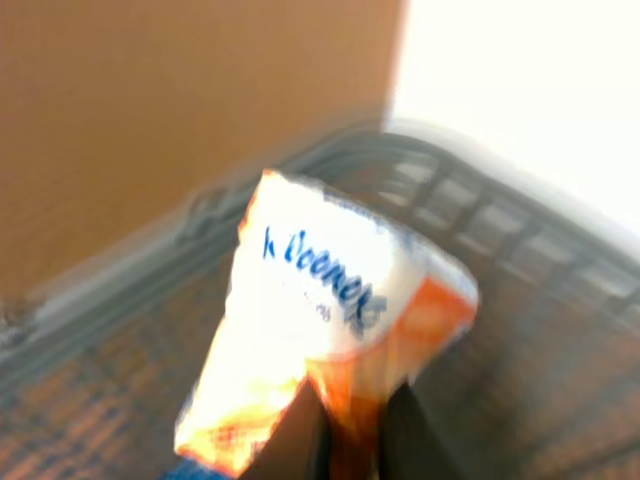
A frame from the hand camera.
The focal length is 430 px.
How far into the scene is the point at <626, 159>, counting from the camera? Answer in a sentence.

The depth is 40.8 centimeters.

Estimate how far from the lens the point at <147, 171> is. Answer in a sentence.

It's about 36.7 centimeters away.

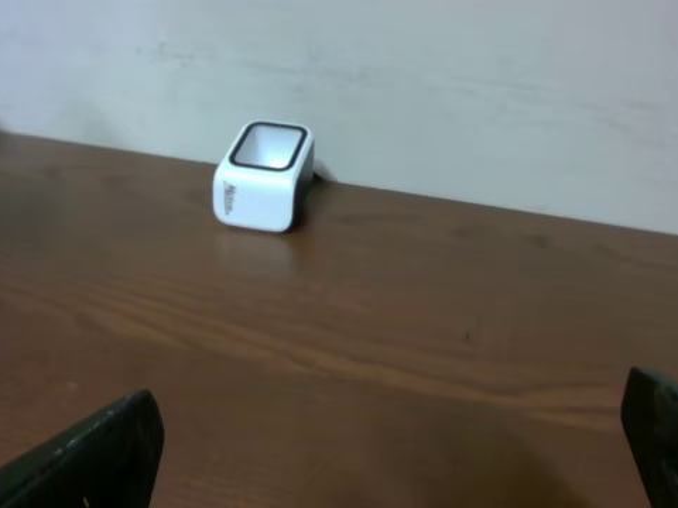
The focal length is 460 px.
How far into the scene is the point at <16, 294>, counting from the camera? Answer in a sentence.

The depth is 39.4 centimeters.

Estimate how far from the lens the point at <197, 415> is. Answer in a sentence.

It's about 29.6 centimeters away.

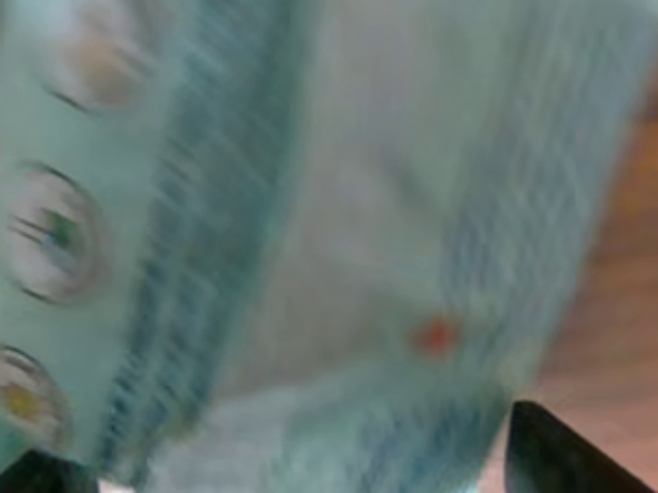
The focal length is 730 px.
How far into the scene is the point at <117, 221>, counting from the camera? Answer in a sentence.

The depth is 8.6 centimeters.

Estimate how far from the lens the point at <438, 101> is. Answer in a sentence.

It's about 8.9 centimeters away.

